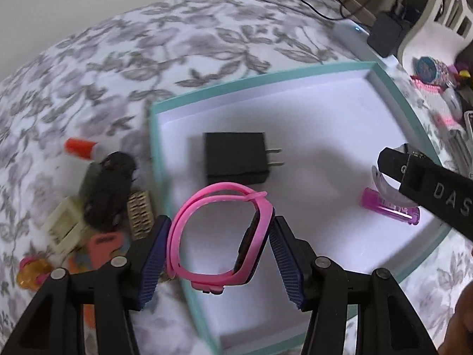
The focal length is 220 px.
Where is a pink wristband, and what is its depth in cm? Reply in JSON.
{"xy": [256, 235], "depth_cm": 10.5}
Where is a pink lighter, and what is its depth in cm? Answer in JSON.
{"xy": [372, 200], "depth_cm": 16.2}
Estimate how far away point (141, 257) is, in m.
0.08
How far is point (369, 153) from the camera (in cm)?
19.1
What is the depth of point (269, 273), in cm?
15.6
